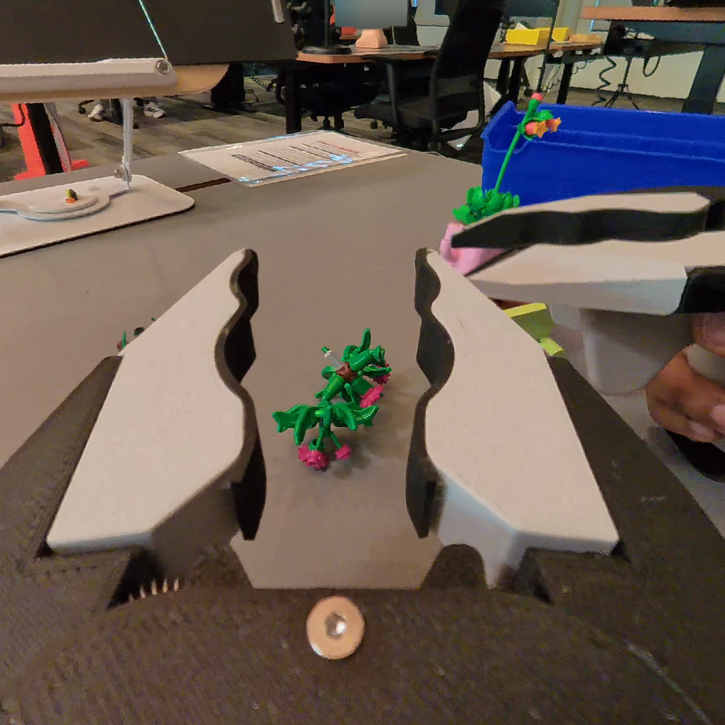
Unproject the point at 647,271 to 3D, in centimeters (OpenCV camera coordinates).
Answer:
(8.6, -2.9, 14.5)

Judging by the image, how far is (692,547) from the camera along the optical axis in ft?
0.220

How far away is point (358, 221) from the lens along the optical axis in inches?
18.73

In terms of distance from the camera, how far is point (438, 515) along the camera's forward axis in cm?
7.7

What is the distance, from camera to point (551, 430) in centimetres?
8.1

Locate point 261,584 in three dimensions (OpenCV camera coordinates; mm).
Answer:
(-38, 79, 185)

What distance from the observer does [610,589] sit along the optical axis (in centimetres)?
6.3

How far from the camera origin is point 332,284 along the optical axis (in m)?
0.368

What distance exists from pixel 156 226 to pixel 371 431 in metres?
0.336

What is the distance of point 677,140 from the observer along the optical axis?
47.6cm

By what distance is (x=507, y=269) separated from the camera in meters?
0.160

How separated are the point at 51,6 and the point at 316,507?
0.421 meters

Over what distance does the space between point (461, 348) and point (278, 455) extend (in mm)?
155

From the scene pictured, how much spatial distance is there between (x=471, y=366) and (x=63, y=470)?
0.231 ft

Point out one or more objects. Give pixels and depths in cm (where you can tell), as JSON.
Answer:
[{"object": "pink toy pot", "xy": [467, 258]}, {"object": "blue bin", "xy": [636, 160], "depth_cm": 33.1}, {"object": "laminated sheet", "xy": [292, 157], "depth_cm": 67.3}, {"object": "green toy-brick sprig", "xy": [336, 399]}]
